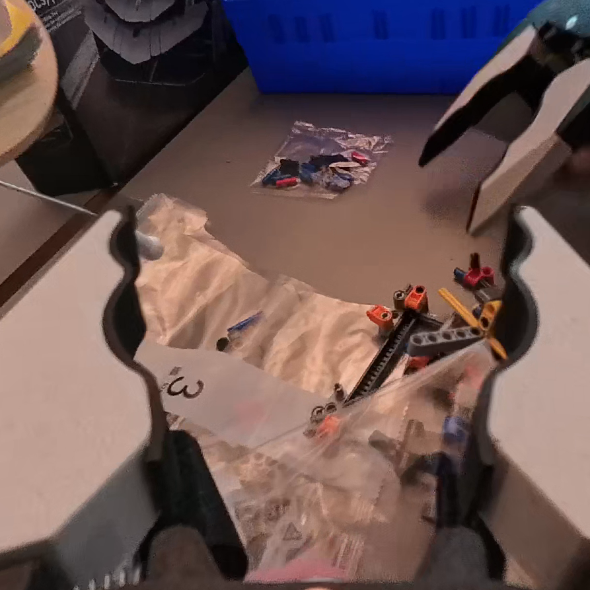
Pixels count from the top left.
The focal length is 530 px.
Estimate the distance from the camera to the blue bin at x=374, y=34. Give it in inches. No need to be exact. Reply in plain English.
Its depth is about 16in.
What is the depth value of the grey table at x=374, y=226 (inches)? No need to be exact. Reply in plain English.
Maybe 14in.
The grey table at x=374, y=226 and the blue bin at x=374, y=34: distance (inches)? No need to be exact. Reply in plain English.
I'd say 7in.
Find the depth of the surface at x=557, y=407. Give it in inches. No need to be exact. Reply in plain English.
The depth is 3in.
